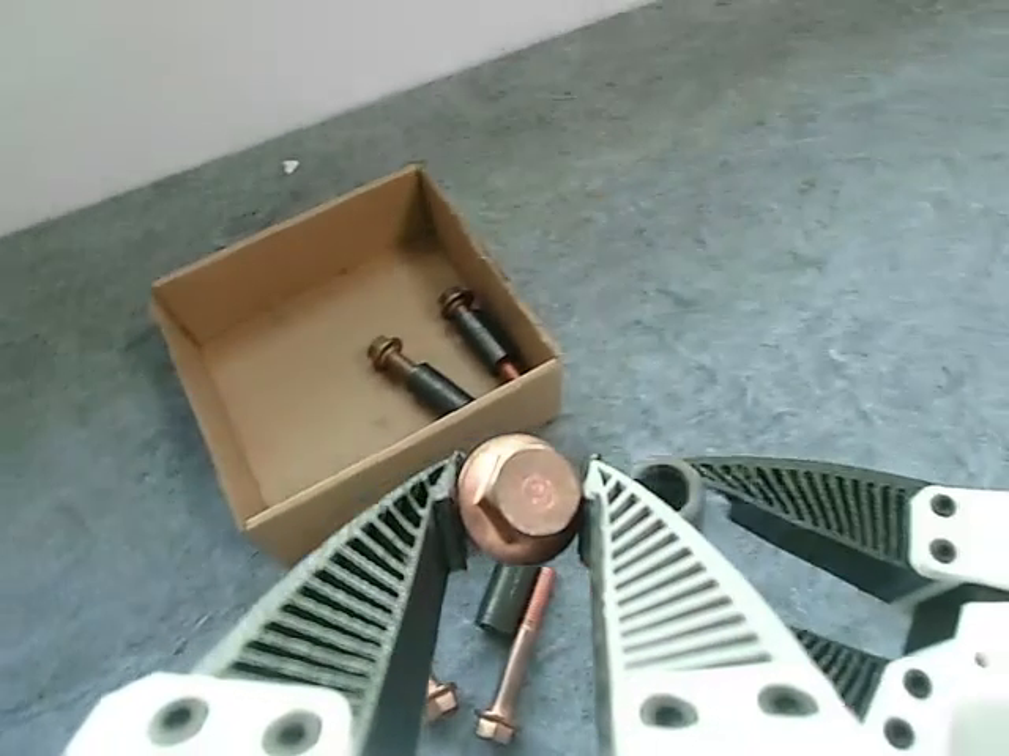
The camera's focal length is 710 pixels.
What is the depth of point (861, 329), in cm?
37.5
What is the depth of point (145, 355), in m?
0.39
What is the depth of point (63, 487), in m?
0.35
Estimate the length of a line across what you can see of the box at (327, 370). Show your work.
True span ≈ 15.5 cm
Endpoints: (202, 433), (507, 281)
Span in the image = √((507 − 202)² + (433 − 281)²) = 341 px
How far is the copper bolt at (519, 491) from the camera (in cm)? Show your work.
True span ≈ 2.1 cm
Endpoints: (519, 435), (519, 563)
Span in the image = 563 − 435 = 128 px
Distance = focal length × true span / span in the image = 710 × 2.1 / 128 = 11.6 cm
